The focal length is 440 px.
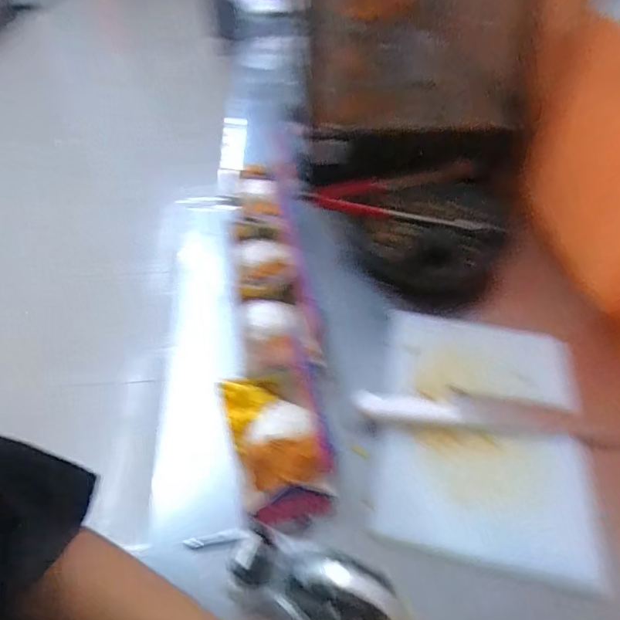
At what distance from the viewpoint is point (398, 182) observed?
34.59 inches

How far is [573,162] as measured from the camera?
31.74 inches

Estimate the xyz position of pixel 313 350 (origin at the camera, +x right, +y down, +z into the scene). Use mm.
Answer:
(5, 57, 621)

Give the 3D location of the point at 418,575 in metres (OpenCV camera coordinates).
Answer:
(0.118, 0.290, 0.481)

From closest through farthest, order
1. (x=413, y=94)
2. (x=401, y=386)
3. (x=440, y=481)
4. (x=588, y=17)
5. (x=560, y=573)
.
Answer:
1. (x=560, y=573)
2. (x=440, y=481)
3. (x=401, y=386)
4. (x=588, y=17)
5. (x=413, y=94)

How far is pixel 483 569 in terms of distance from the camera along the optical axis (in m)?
0.486

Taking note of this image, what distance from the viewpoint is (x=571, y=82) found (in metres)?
0.819

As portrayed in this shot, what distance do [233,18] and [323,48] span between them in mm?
1148

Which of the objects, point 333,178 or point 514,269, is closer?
point 514,269

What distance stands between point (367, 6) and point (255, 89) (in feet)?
2.857

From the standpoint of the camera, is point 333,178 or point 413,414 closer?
point 413,414

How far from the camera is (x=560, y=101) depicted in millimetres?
837

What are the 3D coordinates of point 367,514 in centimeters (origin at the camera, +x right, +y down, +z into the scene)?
(7.2, 25.3, 54.5)

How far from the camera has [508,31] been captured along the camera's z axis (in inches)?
33.48

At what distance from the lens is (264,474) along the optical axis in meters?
0.514

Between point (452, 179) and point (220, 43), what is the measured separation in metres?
1.847

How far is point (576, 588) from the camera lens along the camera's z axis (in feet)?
1.506

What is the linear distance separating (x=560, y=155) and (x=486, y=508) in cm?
65.2

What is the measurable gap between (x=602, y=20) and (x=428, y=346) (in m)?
0.626

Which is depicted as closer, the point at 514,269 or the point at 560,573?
the point at 560,573

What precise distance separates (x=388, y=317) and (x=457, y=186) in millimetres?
337

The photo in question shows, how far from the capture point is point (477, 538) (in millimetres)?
512

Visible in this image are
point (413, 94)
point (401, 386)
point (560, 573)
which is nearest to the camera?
point (560, 573)
